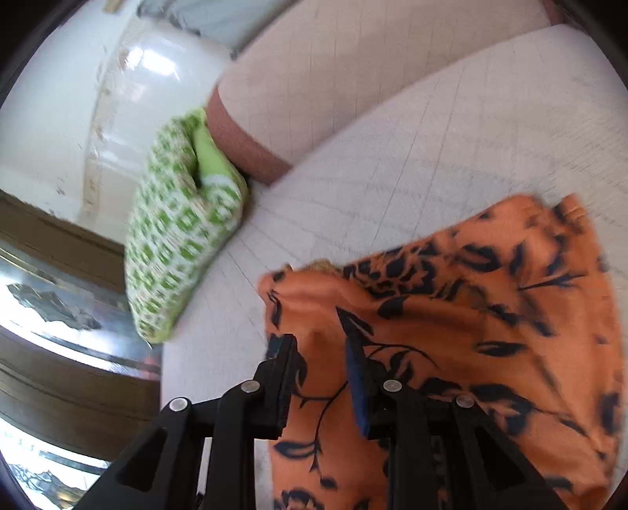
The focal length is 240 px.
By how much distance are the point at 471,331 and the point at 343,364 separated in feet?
0.221

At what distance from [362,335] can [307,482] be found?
96 mm

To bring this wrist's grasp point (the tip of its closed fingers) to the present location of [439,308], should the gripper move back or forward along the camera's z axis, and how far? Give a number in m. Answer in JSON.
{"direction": "back", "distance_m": 0.027}

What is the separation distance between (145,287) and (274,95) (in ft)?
1.468

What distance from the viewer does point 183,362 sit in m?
0.439

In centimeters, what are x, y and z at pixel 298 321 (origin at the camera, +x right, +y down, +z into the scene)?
(-1.2, 2.8, 14.7)

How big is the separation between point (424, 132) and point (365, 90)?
0.496ft

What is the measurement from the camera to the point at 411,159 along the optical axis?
0.643ft

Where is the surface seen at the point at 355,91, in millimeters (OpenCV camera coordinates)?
(54, -269, 274)

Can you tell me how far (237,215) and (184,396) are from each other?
0.373 metres

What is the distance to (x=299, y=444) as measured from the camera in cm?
11.6

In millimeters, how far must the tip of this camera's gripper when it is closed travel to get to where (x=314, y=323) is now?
14

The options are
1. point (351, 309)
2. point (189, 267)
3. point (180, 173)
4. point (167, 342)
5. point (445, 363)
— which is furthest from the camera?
point (167, 342)

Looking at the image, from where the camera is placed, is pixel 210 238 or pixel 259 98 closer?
pixel 259 98

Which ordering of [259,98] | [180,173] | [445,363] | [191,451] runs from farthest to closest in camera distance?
1. [180,173]
2. [259,98]
3. [445,363]
4. [191,451]

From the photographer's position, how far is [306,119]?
12.52 inches

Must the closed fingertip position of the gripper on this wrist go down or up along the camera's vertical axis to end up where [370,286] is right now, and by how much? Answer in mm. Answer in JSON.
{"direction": "up", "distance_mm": 31}

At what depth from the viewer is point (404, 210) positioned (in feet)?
0.612

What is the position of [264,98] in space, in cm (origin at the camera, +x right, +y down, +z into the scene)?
(-8.4, -27.7, 29.5)

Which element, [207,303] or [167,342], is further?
[167,342]

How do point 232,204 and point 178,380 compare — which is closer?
point 232,204

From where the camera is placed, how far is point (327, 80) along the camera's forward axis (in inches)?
10.38

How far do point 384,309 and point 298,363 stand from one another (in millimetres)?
56

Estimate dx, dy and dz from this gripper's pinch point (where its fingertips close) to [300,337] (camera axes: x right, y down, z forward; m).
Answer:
(-0.012, 0.000, 0.009)

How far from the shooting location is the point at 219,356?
32.3 centimetres

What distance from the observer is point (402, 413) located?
2.44 inches

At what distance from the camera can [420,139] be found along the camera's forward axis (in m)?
0.194
